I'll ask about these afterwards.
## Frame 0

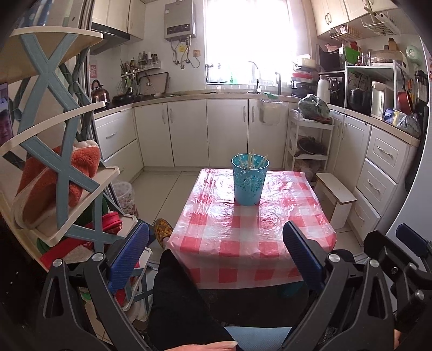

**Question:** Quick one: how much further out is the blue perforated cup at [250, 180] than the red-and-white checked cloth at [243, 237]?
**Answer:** 0.073 m.

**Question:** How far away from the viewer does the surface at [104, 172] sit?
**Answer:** 0.337 m.

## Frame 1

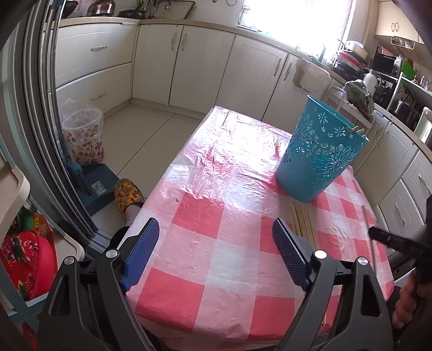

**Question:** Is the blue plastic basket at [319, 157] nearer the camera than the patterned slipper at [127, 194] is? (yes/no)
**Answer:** Yes.

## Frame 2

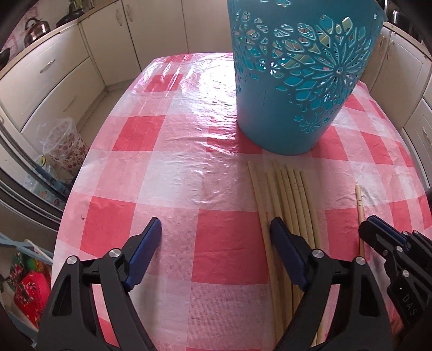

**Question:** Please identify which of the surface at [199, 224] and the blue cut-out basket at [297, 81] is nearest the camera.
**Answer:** The blue cut-out basket at [297, 81].

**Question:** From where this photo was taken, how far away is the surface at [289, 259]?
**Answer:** 0.080 m.

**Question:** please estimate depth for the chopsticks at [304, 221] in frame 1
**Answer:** 0.235 m.

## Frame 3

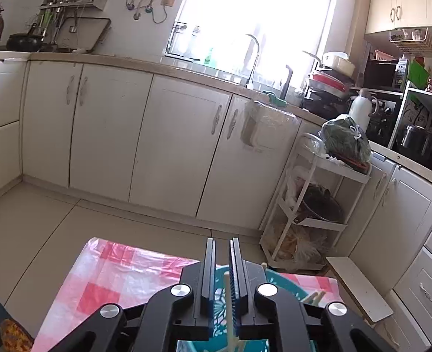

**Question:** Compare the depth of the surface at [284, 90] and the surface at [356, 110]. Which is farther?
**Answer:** The surface at [284, 90].

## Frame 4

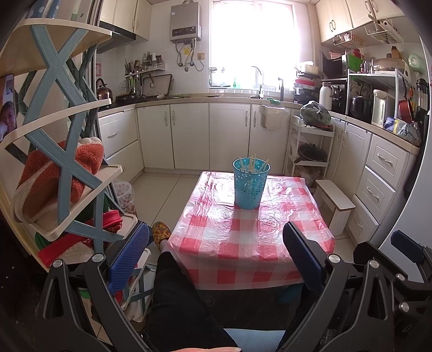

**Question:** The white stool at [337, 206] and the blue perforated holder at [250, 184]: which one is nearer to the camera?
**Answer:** The blue perforated holder.

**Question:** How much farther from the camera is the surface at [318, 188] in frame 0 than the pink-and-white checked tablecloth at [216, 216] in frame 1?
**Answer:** 0.926 m.

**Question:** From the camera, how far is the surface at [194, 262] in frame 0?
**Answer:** 0.427 m.

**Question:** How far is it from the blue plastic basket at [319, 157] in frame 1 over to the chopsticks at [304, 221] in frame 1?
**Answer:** 0.106 m.

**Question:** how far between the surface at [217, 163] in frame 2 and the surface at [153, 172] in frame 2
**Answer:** 0.061 m.

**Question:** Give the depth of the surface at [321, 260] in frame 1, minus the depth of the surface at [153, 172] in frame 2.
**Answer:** -0.086 m.

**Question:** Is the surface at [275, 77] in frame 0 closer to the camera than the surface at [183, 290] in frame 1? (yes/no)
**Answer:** No.

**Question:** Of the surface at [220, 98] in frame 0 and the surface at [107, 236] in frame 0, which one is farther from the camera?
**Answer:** The surface at [220, 98] in frame 0.

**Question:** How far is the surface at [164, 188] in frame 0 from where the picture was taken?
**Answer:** 1.500 m.

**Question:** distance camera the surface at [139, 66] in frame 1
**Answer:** 1.024 m.

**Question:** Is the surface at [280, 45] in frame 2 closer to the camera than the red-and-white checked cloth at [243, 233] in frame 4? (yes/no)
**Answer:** Yes.

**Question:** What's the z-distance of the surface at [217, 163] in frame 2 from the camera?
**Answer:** 0.151 m.

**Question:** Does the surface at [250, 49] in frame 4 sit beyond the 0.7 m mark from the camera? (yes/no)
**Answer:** Yes.

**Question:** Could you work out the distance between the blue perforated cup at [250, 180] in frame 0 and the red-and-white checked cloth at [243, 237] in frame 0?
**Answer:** 0.187 m.

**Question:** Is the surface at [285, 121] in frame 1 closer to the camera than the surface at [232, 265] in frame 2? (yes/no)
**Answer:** No.

